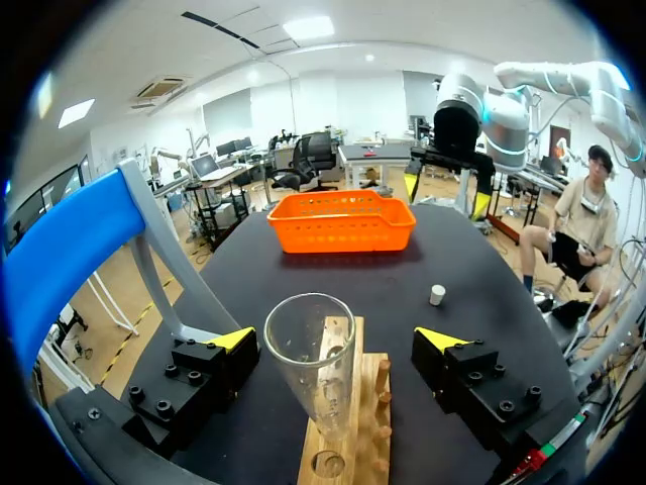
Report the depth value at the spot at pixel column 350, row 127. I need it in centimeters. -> 434.6
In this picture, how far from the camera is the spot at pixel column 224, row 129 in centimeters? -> 455.9
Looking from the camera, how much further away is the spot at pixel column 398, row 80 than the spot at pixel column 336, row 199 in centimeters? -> 309.6
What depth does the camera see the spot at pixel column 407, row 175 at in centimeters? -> 27.4
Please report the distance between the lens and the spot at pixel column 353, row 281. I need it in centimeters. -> 36.8
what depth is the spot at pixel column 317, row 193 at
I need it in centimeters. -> 50.9
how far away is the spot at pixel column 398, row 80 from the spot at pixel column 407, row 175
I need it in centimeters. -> 531.5
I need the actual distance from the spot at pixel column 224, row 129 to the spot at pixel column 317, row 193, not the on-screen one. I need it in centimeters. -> 591.8
